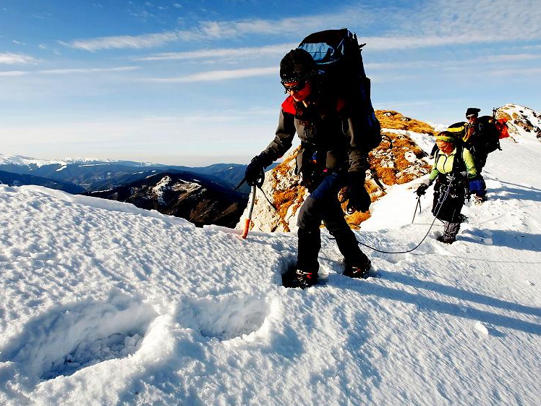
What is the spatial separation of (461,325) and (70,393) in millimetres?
4153

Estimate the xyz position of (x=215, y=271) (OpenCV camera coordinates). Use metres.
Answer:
(-0.62, 0.79, 3.55)

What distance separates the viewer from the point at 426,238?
644 centimetres

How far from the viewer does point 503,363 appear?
10.9 feet

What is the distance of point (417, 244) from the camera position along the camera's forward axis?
20.2 ft

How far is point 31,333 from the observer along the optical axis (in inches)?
85.3

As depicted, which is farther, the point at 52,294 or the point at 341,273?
the point at 341,273

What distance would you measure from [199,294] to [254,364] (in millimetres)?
909

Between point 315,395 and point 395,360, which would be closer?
point 315,395

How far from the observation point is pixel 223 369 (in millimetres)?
2375

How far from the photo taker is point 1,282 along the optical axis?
242cm

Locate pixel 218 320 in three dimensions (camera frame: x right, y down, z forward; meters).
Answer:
(-0.50, 1.14, 2.97)

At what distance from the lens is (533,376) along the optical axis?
10.5ft

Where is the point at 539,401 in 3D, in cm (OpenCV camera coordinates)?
(269, 198, 292)

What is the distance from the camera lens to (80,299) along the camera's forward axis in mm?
2523

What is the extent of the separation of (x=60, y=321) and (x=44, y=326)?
0.10m

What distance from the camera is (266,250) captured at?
4.46m

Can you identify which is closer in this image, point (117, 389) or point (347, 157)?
point (117, 389)

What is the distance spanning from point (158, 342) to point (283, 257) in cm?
231

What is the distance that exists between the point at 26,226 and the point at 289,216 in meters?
11.3

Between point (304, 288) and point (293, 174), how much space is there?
41.1 feet

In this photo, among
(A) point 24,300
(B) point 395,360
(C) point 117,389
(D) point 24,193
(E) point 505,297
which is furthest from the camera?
(E) point 505,297

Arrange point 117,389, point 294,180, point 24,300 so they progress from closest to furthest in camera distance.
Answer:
1. point 117,389
2. point 24,300
3. point 294,180
